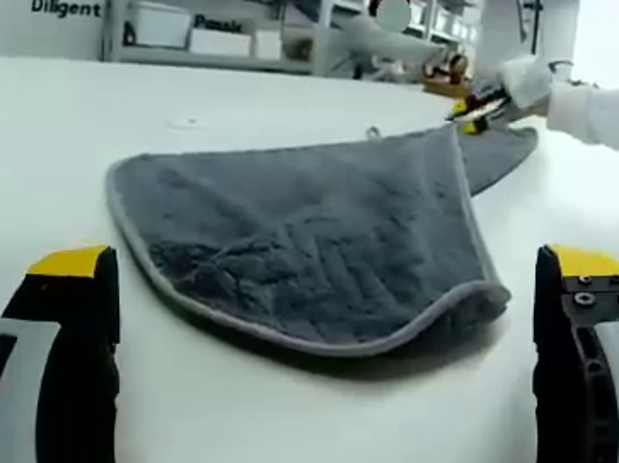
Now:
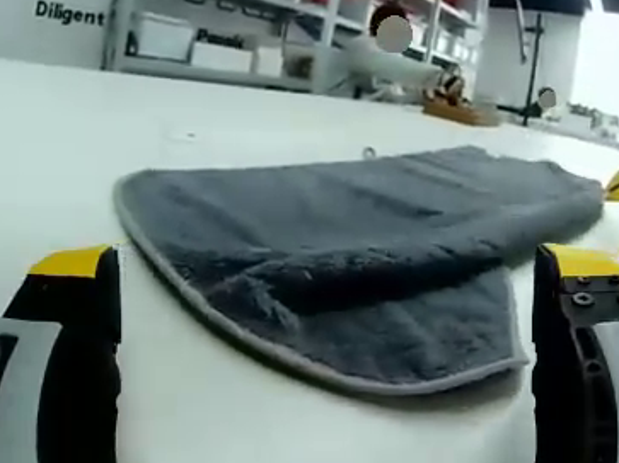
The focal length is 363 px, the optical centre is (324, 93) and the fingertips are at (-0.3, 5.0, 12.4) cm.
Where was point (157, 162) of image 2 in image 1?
[153, 147]
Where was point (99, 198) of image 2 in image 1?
[92, 186]
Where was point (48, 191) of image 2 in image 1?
[40, 183]
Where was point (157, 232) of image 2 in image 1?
[146, 216]
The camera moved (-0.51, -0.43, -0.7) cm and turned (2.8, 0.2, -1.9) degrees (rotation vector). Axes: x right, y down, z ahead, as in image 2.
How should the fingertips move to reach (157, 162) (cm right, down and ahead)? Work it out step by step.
Match in image 1: (153, 147)
Lens distortion: too large to triangulate
Depth ≈ 31.1 cm
Right of the camera ≈ -15.7 cm
Down from the camera ≈ 6.5 cm
Offset = (right, down, depth) - fingertips = (-15.7, 6.5, 31.1) - (-0.3, 5.0, 12.4) = (-15.4, 1.5, 18.7) cm
Between the fingers? no
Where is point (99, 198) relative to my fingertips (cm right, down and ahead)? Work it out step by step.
Match in image 1: (92, 186)
Lens distortion: too large to triangulate
Depth ≈ 21.1 cm
Right of the camera ≈ -15.7 cm
Down from the camera ≈ 7.3 cm
Offset = (right, down, depth) - fingertips = (-15.7, 7.3, 21.1) - (-0.3, 5.0, 12.4) = (-15.4, 2.3, 8.7) cm
Between the fingers? no
